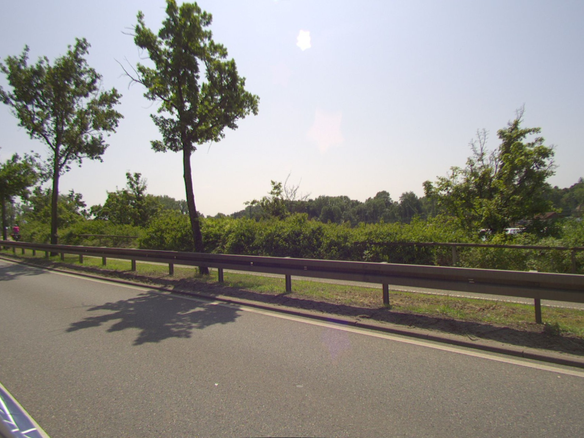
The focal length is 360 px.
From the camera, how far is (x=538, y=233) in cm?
883

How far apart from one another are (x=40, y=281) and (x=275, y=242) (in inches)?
280

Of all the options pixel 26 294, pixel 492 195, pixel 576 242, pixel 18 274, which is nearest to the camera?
pixel 576 242

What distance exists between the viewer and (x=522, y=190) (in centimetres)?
999

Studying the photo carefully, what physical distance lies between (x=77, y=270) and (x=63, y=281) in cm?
199

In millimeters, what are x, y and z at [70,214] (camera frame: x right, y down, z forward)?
(-25375, -529, 41339)

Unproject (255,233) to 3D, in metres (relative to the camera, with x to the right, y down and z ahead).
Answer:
(-1.32, 0.50, 13.04)

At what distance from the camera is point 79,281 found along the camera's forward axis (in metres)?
10.1

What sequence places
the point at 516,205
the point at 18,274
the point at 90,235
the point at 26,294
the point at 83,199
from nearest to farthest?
the point at 26,294 < the point at 516,205 < the point at 18,274 < the point at 90,235 < the point at 83,199

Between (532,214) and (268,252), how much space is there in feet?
25.5

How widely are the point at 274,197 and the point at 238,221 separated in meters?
5.38

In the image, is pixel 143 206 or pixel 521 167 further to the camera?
pixel 143 206

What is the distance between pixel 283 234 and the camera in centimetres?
1205

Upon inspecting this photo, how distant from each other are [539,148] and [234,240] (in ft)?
32.0

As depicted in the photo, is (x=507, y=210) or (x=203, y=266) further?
(x=507, y=210)

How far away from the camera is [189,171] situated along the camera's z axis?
377 inches

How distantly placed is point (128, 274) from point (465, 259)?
29.0 feet

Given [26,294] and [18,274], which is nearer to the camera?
[26,294]

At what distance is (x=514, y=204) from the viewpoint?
390 inches

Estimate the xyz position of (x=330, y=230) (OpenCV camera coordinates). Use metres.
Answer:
(1.26, 0.35, 12.01)

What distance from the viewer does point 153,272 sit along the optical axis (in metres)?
10.8

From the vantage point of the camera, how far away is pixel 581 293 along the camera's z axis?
393cm

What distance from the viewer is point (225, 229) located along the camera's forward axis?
14394 millimetres
